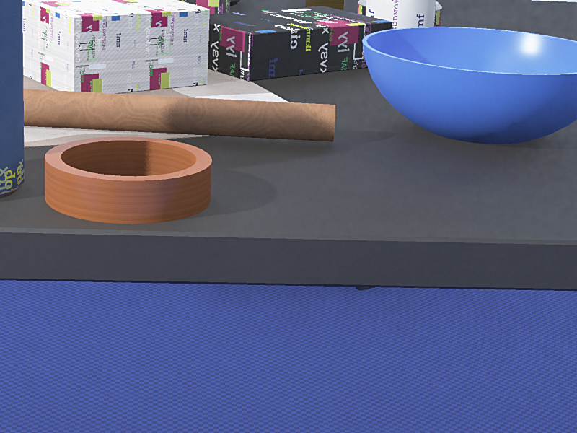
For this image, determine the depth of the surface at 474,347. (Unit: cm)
245.0 centimetres
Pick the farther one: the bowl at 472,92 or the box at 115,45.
the box
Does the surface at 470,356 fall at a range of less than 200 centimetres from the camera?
no
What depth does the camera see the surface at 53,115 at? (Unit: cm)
85.7 centimetres
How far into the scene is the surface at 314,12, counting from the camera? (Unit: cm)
116.2 centimetres
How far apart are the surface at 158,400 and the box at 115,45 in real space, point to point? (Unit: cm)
127.5 centimetres
